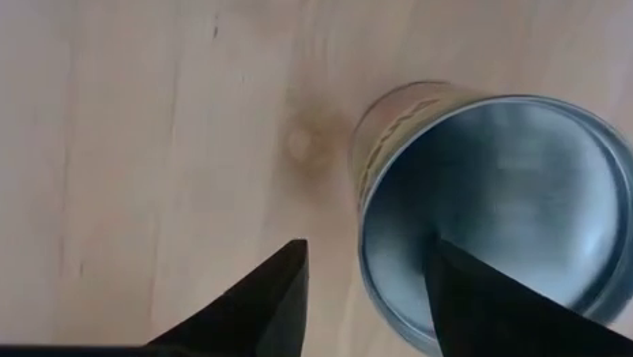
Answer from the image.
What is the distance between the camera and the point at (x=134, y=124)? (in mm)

Looks like 198 mm.

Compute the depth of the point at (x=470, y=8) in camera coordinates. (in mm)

I'd say 180 mm.

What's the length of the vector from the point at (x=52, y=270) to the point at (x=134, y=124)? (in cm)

It comes to 8.7 cm.

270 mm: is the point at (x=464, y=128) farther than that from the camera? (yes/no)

no

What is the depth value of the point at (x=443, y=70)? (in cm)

Depth: 18.7 cm.

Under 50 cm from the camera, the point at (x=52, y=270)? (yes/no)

yes

